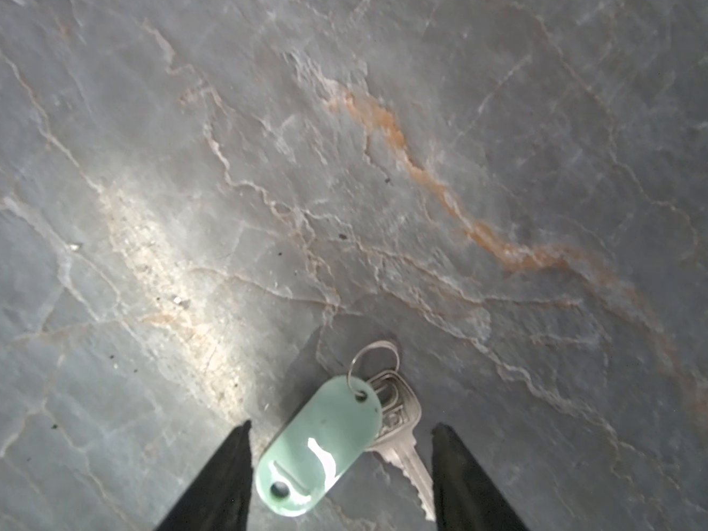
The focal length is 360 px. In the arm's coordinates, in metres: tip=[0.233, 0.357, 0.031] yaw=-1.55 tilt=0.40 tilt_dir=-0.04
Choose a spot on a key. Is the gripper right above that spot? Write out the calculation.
Key: at (319, 453)
Where the gripper would land: (335, 418)
Offset right in the image: about -0.005 m
Offset up in the image: about -0.009 m
Image right, in the arm's axes = (cos(yaw), sin(yaw)) = (cos(-1.55), sin(-1.55)) = (0.021, -1.000)
Image up, in the arm's axes = (-sin(yaw), cos(yaw)) = (1.000, 0.021)
Move = offset right * image right + offset up * image up = -0.005 * (0.021, -1.000) + (-0.009) * (1.000, 0.021) = (-0.009, 0.005) m
Goal = tip + move = (0.233, 0.357) + (-0.009, 0.005) = (0.224, 0.362) m
Distance to move = sqrt((-0.009)^2 + 0.005^2) = 0.010 m
Lined up (within 0.02 m)? 0.010 < 0.02, so yes
